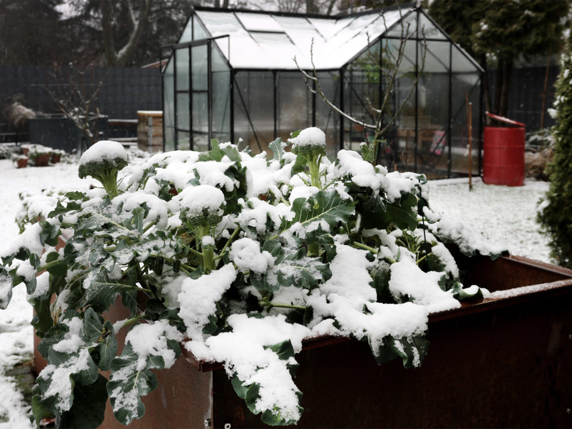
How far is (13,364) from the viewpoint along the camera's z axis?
329cm

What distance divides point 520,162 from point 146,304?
10047mm

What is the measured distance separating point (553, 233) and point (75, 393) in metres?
4.21

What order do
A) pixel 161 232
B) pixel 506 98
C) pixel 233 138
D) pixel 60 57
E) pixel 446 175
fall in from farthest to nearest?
pixel 60 57 → pixel 506 98 → pixel 446 175 → pixel 233 138 → pixel 161 232

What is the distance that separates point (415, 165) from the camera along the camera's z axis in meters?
10.9

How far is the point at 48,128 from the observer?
46.8 ft

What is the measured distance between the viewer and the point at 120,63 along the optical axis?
2203 centimetres

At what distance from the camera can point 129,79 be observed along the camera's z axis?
18176 millimetres

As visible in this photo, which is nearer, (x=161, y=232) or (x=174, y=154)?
(x=161, y=232)

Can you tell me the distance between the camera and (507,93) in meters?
14.0

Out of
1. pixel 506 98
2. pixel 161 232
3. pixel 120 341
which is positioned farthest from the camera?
pixel 506 98

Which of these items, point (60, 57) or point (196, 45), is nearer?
point (196, 45)

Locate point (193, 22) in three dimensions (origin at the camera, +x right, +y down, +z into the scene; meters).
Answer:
(-1.54, -3.21, 10.01)

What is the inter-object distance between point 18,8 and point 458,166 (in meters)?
19.4

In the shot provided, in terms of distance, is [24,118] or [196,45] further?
[24,118]

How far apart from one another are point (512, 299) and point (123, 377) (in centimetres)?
96

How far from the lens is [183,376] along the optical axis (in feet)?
4.30

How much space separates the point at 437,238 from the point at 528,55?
14.1 m

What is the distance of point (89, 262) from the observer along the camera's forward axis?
127 cm

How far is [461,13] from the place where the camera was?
44.0 feet

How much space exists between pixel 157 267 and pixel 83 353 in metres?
0.25

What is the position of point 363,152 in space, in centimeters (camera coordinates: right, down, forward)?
(22, -18, 173)

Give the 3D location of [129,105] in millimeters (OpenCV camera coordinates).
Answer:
(-4798, -3347, 18301)
